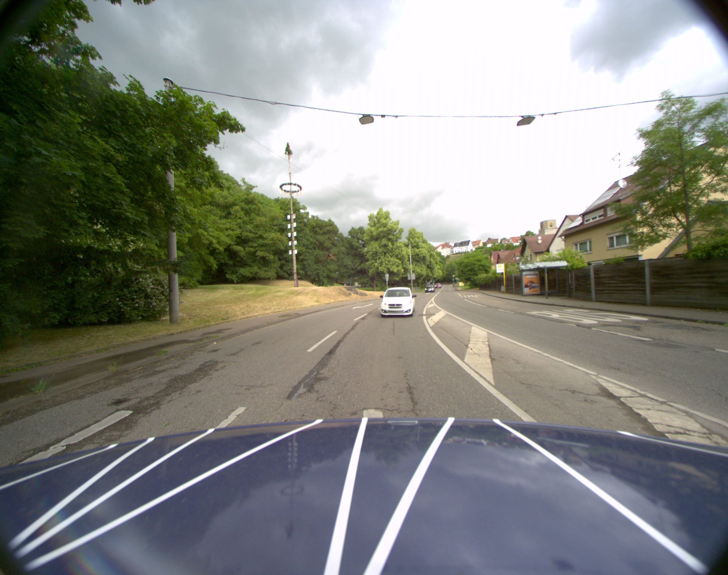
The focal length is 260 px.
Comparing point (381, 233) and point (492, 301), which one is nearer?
point (492, 301)

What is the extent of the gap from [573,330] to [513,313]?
16.5ft

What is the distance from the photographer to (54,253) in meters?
6.38

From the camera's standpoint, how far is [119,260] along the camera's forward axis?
24.2 feet

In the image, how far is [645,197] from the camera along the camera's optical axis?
11234mm

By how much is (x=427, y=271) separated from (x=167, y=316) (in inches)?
2450

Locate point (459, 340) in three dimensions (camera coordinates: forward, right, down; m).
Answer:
(7.70, 2.83, 1.50)

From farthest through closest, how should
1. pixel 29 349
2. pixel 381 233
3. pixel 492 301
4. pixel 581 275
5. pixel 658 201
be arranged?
1. pixel 381 233
2. pixel 492 301
3. pixel 581 275
4. pixel 658 201
5. pixel 29 349

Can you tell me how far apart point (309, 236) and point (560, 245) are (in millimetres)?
42687

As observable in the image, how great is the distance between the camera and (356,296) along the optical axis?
3015cm

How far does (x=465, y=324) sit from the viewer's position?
34.4ft

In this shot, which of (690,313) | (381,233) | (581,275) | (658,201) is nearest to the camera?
(690,313)

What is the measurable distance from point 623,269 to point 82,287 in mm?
20900

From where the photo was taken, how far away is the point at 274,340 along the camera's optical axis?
329 inches

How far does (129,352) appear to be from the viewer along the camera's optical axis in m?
7.03

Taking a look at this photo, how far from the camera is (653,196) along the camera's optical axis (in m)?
10.6

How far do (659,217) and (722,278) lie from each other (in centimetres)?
355

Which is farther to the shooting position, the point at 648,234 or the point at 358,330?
the point at 648,234

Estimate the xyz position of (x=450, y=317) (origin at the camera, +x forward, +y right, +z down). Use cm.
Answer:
(1267, 424, 135)

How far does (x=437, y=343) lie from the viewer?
7.36 meters

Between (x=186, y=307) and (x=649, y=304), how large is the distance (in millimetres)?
23344

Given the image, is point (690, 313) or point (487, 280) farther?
point (487, 280)

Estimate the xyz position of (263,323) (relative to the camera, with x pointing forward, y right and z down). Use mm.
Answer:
(11769, -4682, 1538)
